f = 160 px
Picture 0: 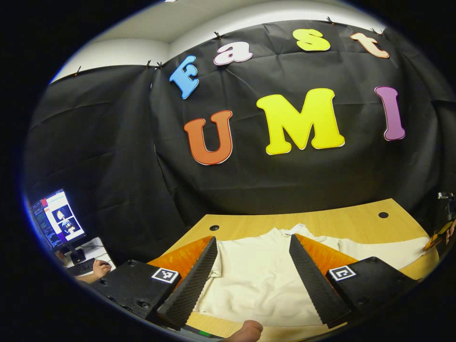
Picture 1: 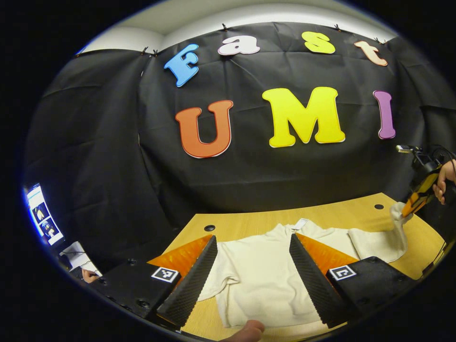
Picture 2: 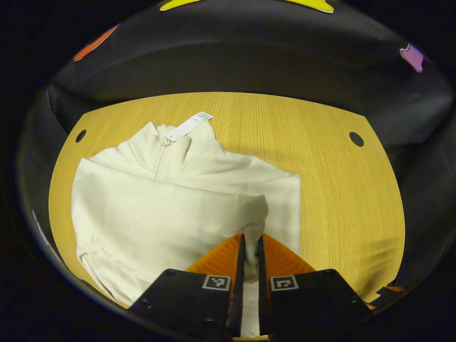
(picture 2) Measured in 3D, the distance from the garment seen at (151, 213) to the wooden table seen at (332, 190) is 302 mm.
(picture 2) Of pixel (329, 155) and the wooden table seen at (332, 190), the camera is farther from pixel (329, 155).
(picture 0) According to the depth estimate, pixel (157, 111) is 863 mm from the camera.
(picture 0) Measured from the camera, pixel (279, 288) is 279 mm away.
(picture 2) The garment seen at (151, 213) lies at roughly 200 mm from the camera.
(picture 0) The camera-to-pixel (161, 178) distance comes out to 954 mm.
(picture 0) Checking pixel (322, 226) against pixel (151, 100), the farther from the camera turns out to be pixel (151, 100).
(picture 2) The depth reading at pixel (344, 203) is 206 mm.
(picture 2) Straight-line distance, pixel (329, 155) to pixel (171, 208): 305 mm.
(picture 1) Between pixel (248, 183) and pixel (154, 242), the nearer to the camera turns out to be pixel (248, 183).
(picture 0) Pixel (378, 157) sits 414 mm from the camera.
